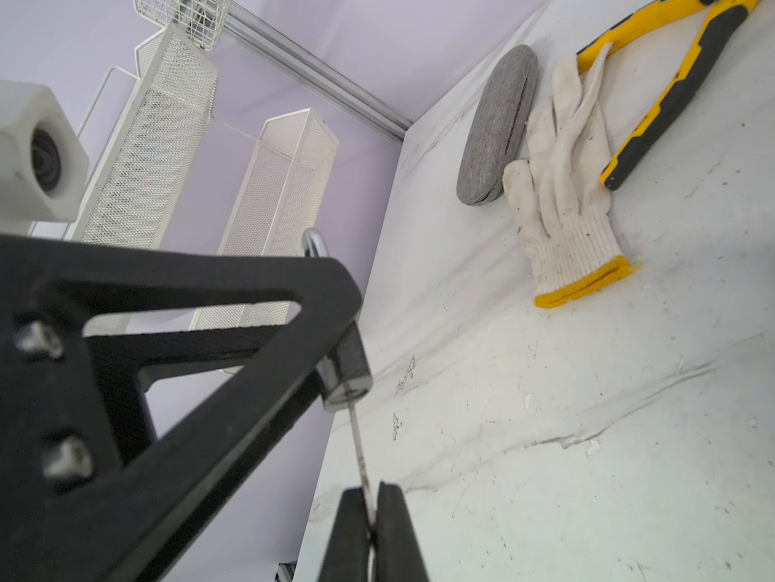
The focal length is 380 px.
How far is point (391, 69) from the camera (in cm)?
62.2
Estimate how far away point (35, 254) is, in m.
0.07
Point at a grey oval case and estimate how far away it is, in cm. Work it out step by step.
Position in the image: (503, 109)
Edge pixels: (474, 118), (523, 132)
Size in pixels = √((523 − 474)² + (132 − 118)²) = 51 px
Actual size ≈ 5.4 cm
Distance from the camera = focal length × actual size ÷ size in pixels = 380 × 5.4 ÷ 51 = 40.2 cm
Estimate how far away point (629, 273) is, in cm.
24.1
